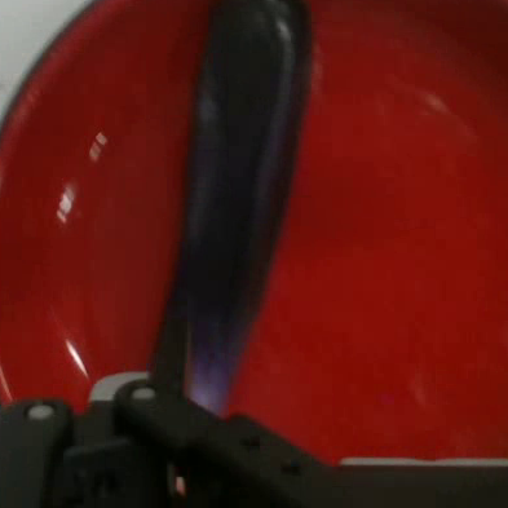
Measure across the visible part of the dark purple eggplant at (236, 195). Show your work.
Actual size ≈ 4.0 cm
Endpoints: (185, 186), (286, 204)
Size in pixels = √((286 - 185)² + (204 - 186)²) = 103 px
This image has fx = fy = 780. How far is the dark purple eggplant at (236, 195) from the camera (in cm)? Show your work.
Distance from the camera = focal length · actual size / size in pixels = 780 · 4.0 / 103 = 30.3 cm
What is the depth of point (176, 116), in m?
0.316
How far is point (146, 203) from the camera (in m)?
0.317
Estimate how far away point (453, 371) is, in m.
0.311
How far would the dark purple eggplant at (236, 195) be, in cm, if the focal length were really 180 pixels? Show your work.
Distance from the camera = focal length · actual size / size in pixels = 180 · 4.0 / 103 = 7.0 cm
